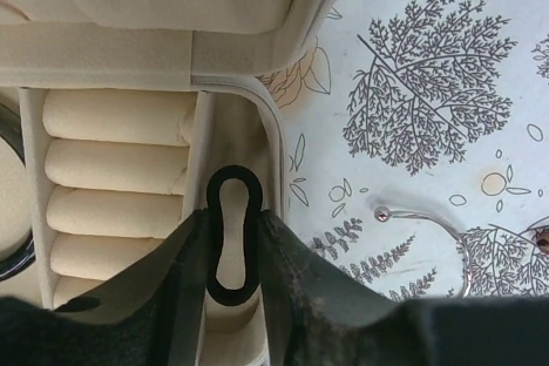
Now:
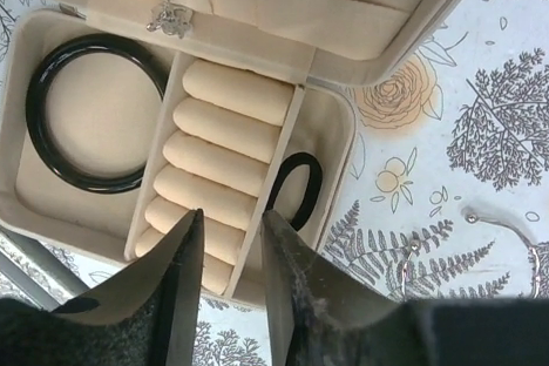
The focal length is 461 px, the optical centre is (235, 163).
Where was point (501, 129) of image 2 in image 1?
[410, 97]
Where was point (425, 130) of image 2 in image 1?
[311, 111]
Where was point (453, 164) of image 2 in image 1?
[353, 150]
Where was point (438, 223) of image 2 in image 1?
[343, 224]
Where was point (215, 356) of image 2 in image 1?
out of view
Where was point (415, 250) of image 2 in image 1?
hidden
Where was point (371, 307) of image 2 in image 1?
on the gripper
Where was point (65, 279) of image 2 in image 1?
out of view
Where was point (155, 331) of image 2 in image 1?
on the gripper
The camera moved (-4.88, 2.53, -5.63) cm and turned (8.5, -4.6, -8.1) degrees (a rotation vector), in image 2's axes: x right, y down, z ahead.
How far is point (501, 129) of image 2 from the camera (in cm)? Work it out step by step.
Match in image 1: (410, 97)
Lens distortion: small
Corrected for the turn = (410, 97) rotated by (-8.5, 4.6, 8.1) degrees = (455, 193)
Parallax in y = 193 - 129 = 64 px
Pixels from centre = 193 - 163 = 30 px
Depth = (focal length · move down - pixels from centre · move ahead) / parallax = (461 · 2.53 - 30 · (-5.63)) / 64 = (1166.33 - (-168.9)) / 64 = 1335.23 / 64 = 20.9 cm
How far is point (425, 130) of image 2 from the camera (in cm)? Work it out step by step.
Match in image 1: (311, 111)
Lens distortion: small
Corrected for the turn = (311, 111) rotated by (-8.5, 4.6, 8.1) degrees = (351, 193)
Parallax in x = 351 - 425 = -74 px
Pixels from centre = 351 - 235 = 116 px
Depth = (focal length · move right - pixels from centre · move ahead) / parallax = (461 · (-4.88) - 116 · (-5.63)) / (-74) = (-2249.68 - (-653.08)) / (-74) = -1596.6 / (-74) = 21.6 cm
